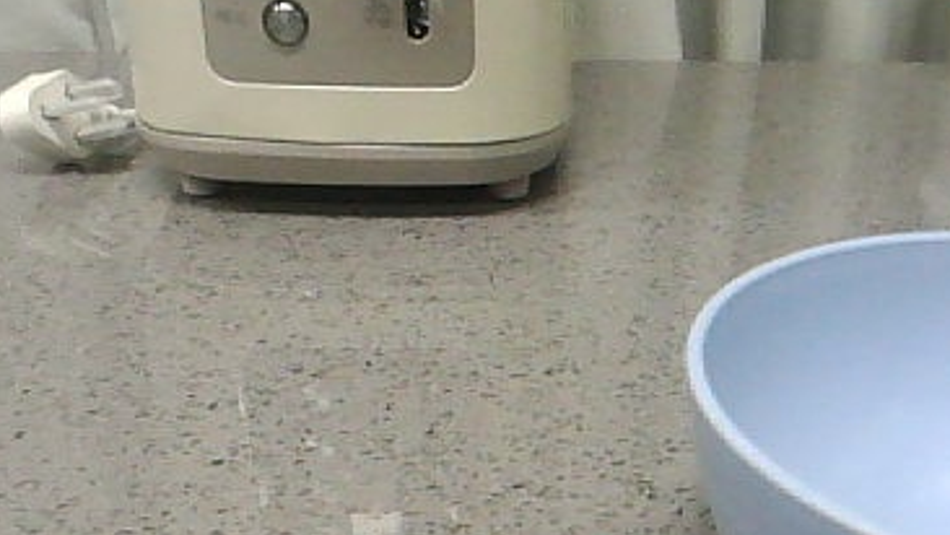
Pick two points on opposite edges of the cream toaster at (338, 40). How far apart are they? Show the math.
Actual size ≈ 14.0 cm
Opposite edges: (131, 40), (569, 40)
Size in the image = 569 - 131 = 438 px
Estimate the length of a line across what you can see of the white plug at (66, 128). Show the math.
Actual size ≈ 3.3 cm
Opposite edges: (66, 71), (66, 162)
Size in the image = 162 - 71 = 91 px
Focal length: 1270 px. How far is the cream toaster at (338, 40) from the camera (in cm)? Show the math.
Distance from the camera = focal length * actual size / size in the image = 1270 * 14.0 / 438 = 40.6 cm
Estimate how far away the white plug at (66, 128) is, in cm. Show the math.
Distance from the camera = focal length * actual size / size in the image = 1270 * 3.3 / 91 = 46.1 cm
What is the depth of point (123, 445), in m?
0.29
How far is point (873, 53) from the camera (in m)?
0.69
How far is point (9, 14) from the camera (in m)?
0.63
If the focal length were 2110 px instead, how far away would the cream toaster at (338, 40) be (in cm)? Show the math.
Distance from the camera = focal length * actual size / size in the image = 2110 * 14.0 / 438 = 67.4 cm
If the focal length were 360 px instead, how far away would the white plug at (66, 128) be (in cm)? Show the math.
Distance from the camera = focal length * actual size / size in the image = 360 * 3.3 / 91 = 13.1 cm
